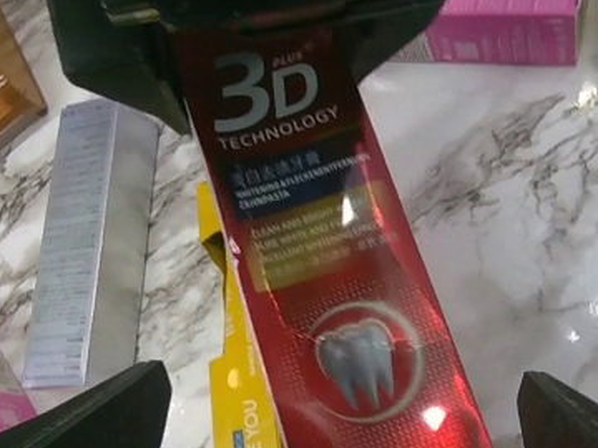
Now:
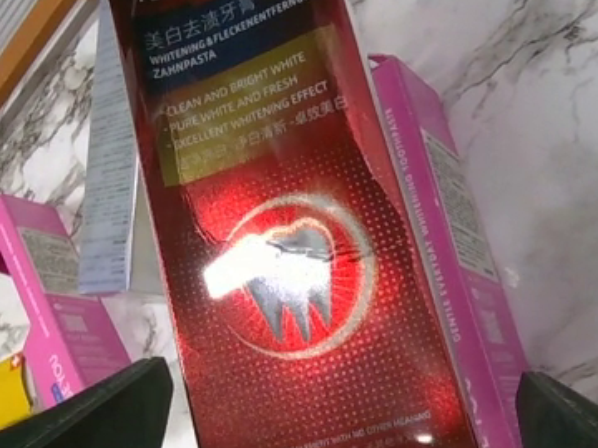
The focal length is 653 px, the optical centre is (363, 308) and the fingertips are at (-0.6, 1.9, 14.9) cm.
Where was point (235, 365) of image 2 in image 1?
[323, 428]
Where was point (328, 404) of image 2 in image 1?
out of view
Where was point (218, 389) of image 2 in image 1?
[311, 446]
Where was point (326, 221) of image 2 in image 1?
[386, 321]
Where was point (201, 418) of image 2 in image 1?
out of view
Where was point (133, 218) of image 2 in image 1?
[92, 319]
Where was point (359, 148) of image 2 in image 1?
[407, 271]
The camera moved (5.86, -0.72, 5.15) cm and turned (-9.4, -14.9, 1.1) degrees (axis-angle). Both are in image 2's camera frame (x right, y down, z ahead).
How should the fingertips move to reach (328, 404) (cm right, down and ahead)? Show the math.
In image 1: out of view, so can't triangulate
Depth: about 13.0 cm
Right of the camera = (x - centre x) * depth / focal length = (328 - 363) * 13.0 / 653 = -0.7 cm
Down from the camera = (y - centre y) * depth / focal length = (404 - 308) * 13.0 / 653 = 1.9 cm
Offset = (right, down, depth) - fingertips = (-0.7, 1.9, 13.0) - (-0.6, 1.9, 14.9) = (-0.1, 0.0, -1.9) cm
Between the fingers? maybe
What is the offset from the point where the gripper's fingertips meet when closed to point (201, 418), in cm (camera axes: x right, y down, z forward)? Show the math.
In image 1: out of view, so can't triangulate
Depth: about 13.4 cm
Right of the camera = (x - centre x) * depth / focal length = (201 - 363) * 13.4 / 653 = -3.3 cm
Down from the camera = (y - centre y) * depth / focal length = (418 - 308) * 13.4 / 653 = 2.3 cm
Offset = (right, down, depth) - fingertips = (-3.3, 2.3, 13.4) - (-0.6, 1.9, 14.9) = (-2.7, 0.4, -1.5) cm
Between the fingers? maybe
